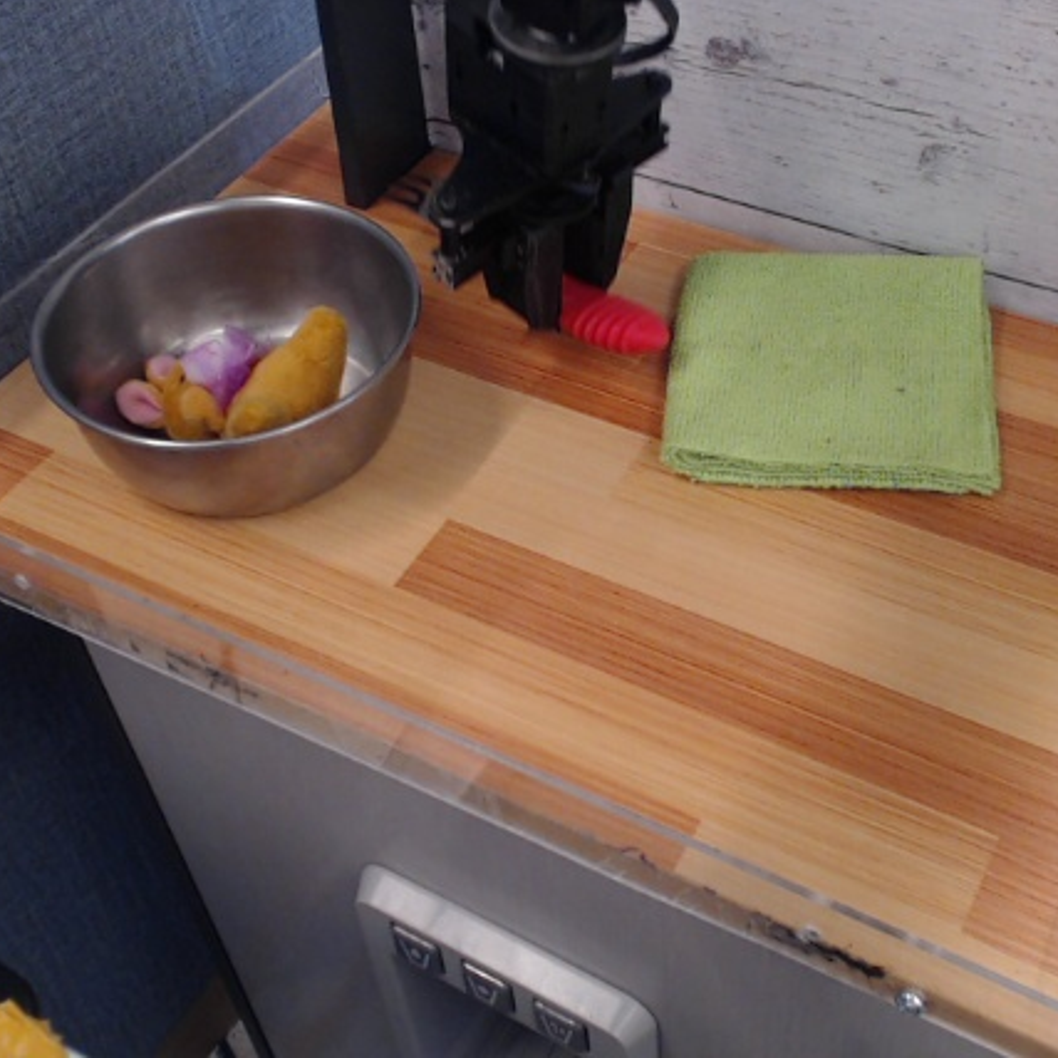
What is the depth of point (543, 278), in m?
0.486
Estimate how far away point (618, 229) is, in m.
0.505
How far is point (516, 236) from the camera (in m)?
0.467
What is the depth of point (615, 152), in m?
0.491
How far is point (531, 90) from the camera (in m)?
0.442
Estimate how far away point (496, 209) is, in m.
0.467
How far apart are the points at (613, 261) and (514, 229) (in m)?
0.059
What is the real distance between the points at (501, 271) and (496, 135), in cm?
5.2
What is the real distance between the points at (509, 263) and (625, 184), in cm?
4.8
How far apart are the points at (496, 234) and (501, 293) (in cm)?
4.4
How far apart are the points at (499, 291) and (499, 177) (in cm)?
6.0
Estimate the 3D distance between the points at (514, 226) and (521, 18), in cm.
6.5
